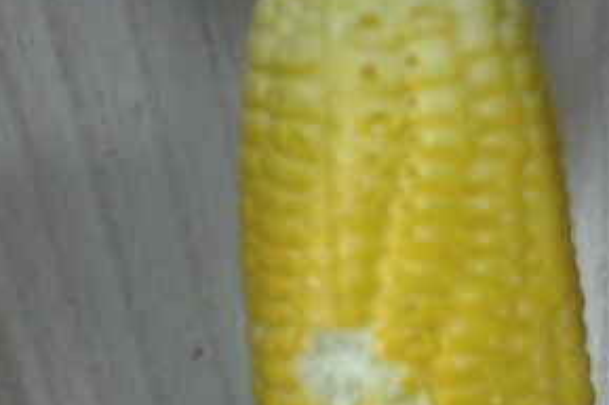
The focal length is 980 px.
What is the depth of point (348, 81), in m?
0.113
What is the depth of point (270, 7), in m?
0.118
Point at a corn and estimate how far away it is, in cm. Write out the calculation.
Position in the image: (409, 287)
Edge pixels: (241, 249), (569, 222)
Size in pixels = √((569 - 241)² + (249 - 222)²) = 329 px
Real size ≈ 4.1 cm
Distance = focal length × real size / size in pixels = 980 × 4.1 / 329 = 12.2 cm
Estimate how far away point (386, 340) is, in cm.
11.8
